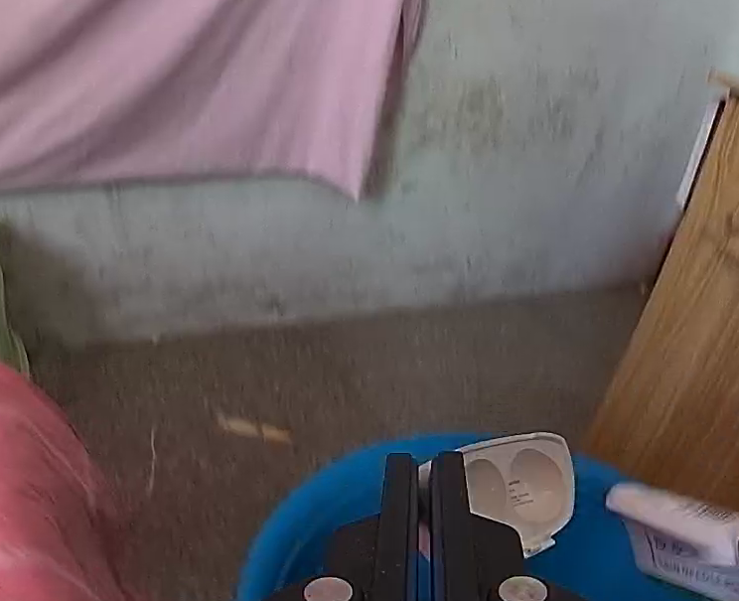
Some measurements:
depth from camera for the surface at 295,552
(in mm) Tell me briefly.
The depth of the surface at 295,552 is 282 millimeters.

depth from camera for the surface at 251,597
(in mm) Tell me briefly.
The depth of the surface at 251,597 is 244 millimeters.

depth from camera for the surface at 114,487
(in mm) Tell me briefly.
The depth of the surface at 114,487 is 842 millimeters.

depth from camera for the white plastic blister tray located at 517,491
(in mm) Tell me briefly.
The depth of the white plastic blister tray located at 517,491 is 144 millimeters.

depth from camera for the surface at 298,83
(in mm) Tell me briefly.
The depth of the surface at 298,83 is 1013 millimeters.

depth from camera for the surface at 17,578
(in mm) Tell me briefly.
The depth of the surface at 17,578 is 173 millimeters.

